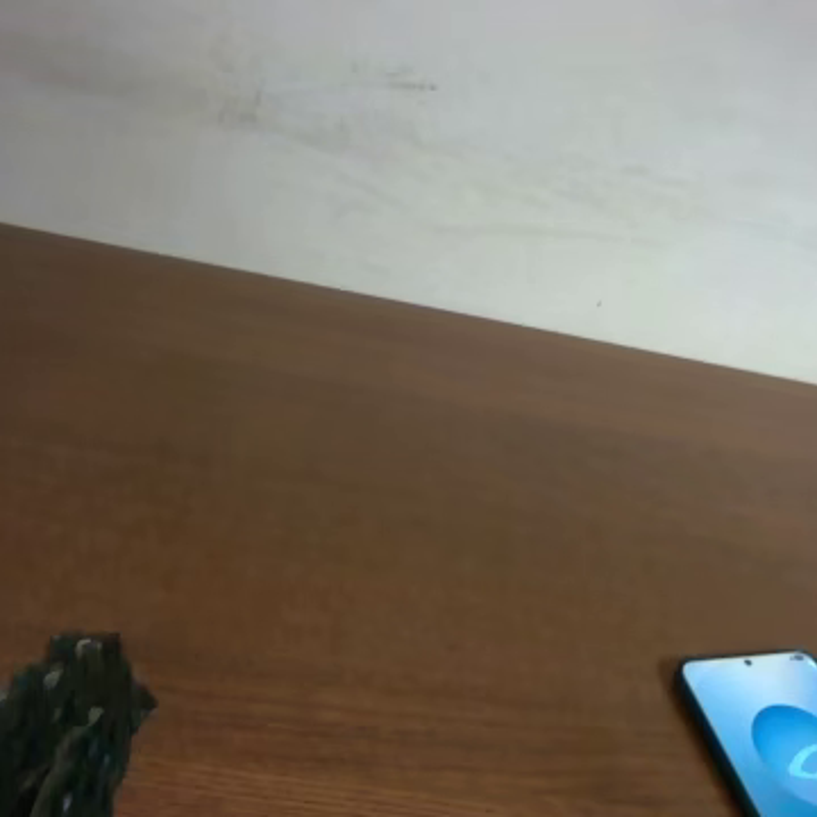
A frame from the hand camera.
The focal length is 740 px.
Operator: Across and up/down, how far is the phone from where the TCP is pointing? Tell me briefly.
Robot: Approximately 116 mm right and 181 mm down.
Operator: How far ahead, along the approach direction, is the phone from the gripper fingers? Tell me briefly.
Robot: Estimated 160 mm.
